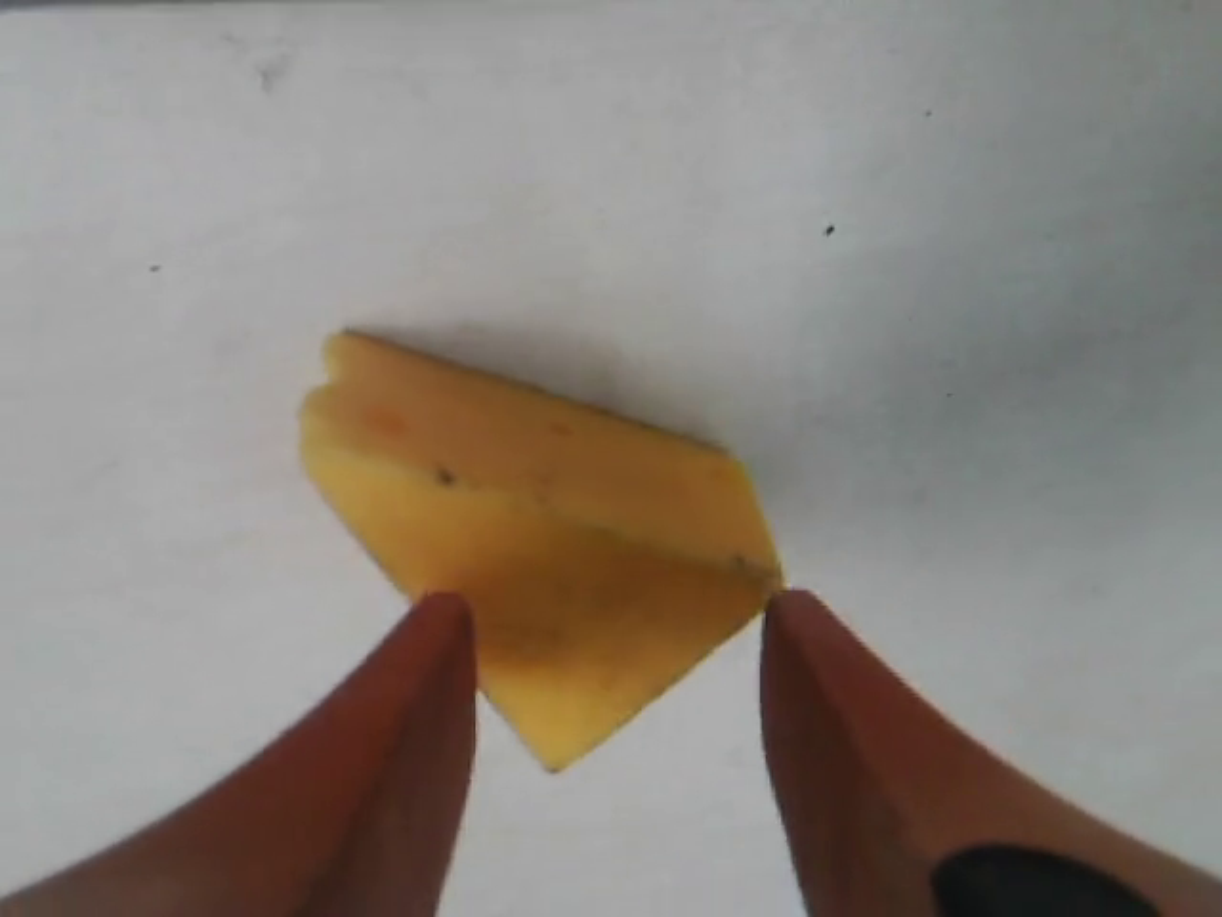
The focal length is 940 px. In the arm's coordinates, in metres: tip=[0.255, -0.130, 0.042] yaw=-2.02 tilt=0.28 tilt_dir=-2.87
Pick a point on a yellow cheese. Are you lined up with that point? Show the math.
Yellow cheese: at (604, 543)
Going straight down, the gripper lands at: (605, 607)
Offset right in the picture ≈ 0.000 m
Offset up in the picture ≈ 0.010 m
Picture right, in the arm's axes = (cos(yaw), sin(yaw)) = (cos(-2.02), sin(-2.02)) = (-0.434, -0.901)
Picture up, in the arm's axes = (-sin(yaw), cos(yaw)) = (0.901, -0.434)
Move = offset right × picture right + offset up × picture up = 0.000 × (-0.434, -0.901) + 0.010 × (0.901, -0.434) = (0.009, -0.004) m
Target = tip + move = (0.255, -0.130) + (0.009, -0.004) = (0.264, -0.134) m
Distance to move = √(0.009² + (-0.004)²) = 0.010 m
Lined up (within 0.02 m)? 0.010 < 0.02, so yes
